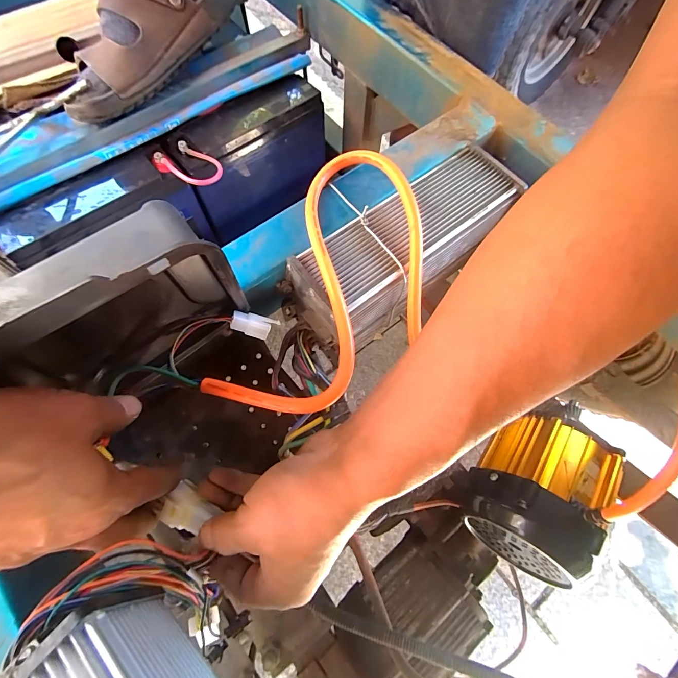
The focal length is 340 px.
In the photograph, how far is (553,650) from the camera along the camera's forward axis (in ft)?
2.137

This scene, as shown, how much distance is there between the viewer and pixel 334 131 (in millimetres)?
604

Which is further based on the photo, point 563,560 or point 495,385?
point 563,560

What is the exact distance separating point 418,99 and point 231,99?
254mm

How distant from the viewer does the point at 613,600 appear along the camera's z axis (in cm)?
69.3

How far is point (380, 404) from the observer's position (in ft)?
0.639

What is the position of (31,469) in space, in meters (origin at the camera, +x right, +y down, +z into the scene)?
(-0.126, 0.053, 0.139)

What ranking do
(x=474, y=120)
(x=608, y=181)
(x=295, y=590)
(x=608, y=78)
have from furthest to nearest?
(x=608, y=78) → (x=474, y=120) → (x=295, y=590) → (x=608, y=181)

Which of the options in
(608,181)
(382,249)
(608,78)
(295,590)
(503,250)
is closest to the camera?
(608,181)

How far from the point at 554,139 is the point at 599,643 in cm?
87.3

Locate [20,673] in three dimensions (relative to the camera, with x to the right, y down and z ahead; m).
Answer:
(-0.130, 0.137, 0.139)

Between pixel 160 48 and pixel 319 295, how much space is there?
15.55 inches

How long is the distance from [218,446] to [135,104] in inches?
16.28

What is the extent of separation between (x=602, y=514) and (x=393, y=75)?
0.533m

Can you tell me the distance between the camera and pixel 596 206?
140mm

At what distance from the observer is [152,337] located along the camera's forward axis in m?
0.253

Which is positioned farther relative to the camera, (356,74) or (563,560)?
(356,74)

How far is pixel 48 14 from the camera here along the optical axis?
48.3cm

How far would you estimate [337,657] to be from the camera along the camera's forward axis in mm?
364

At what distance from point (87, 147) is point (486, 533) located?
2.195 ft

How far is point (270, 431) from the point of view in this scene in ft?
1.117

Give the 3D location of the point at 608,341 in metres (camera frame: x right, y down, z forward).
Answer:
(0.112, 0.001, 0.144)
